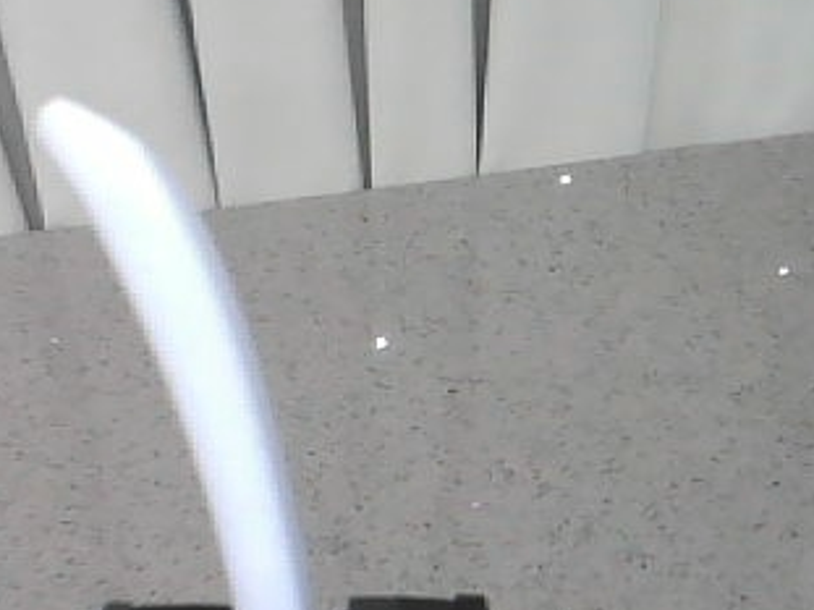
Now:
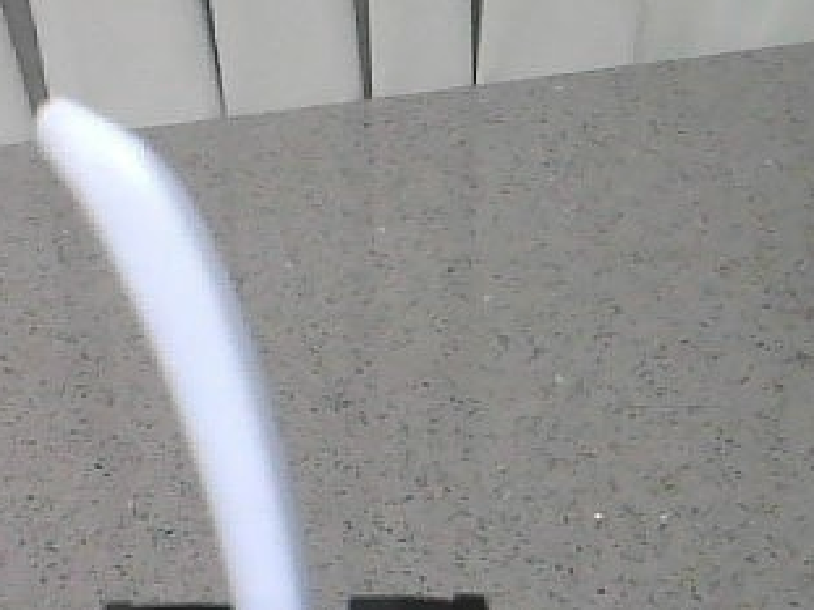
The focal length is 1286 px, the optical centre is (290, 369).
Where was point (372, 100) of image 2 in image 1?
[372, 191]
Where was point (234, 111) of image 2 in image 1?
[229, 203]
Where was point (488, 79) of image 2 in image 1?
[491, 169]
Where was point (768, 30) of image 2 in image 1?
[781, 117]
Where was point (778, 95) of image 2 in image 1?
[792, 190]
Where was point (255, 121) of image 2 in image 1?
[251, 213]
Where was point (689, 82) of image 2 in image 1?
[700, 174]
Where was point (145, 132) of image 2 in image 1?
hidden
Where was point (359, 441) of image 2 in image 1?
[357, 588]
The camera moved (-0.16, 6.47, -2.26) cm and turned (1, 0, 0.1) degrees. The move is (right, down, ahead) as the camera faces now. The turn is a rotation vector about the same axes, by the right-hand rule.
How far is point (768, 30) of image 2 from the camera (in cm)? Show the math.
Same point in image 1: (781, 117)
Lens distortion: small
Corrected for the turn = (781, 117) rotated by (-1, 0, -0.1) degrees = (779, 139)
Disparity in y = 139 - 30 = 109 px
Pixels from centre = 139 - 369 = -230 px
Depth = (focal length * move down - pixels from centre * move ahead) / disparity = (1286 * 6.47 - (-230) * (-2.26)) / 109 = (8320.42 - 519.8) / 109 = 7800.62 / 109 = 71.6 cm
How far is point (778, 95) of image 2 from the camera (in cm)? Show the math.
Same point in image 1: (792, 190)
Lens distortion: small
Corrected for the turn = (792, 190) rotated by (-1, 0, -0.1) degrees = (791, 212)
Disparity in y = 212 - 95 = 117 px
Pixels from centre = 212 - 369 = -157 px
Depth = (focal length * move down - pixels from centre * move ahead) / disparity = (1286 * 6.47 - (-157) * (-2.26)) / 117 = (8320.42 - 354.82) / 117 = 7965.6 / 117 = 68.1 cm
